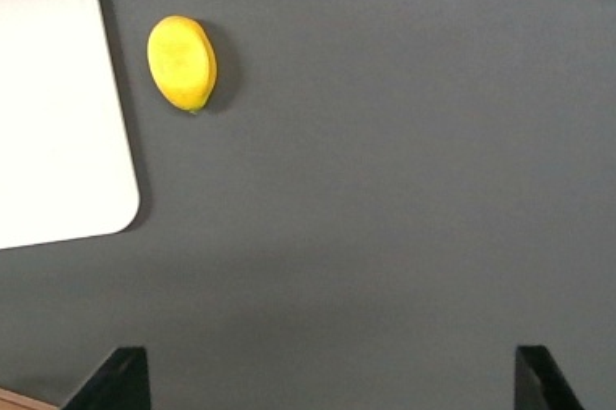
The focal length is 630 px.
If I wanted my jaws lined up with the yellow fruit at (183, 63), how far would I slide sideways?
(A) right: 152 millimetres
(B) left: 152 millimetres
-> (B)
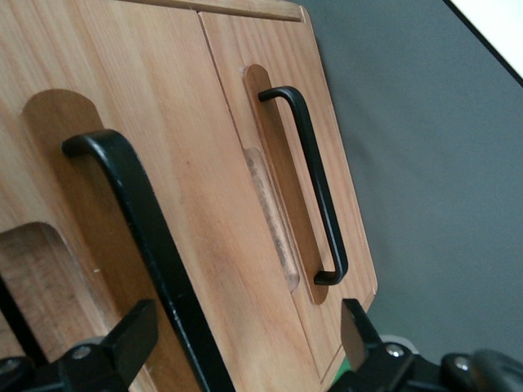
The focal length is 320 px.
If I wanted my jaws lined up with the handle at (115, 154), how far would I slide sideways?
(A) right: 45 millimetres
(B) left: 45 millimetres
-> (B)
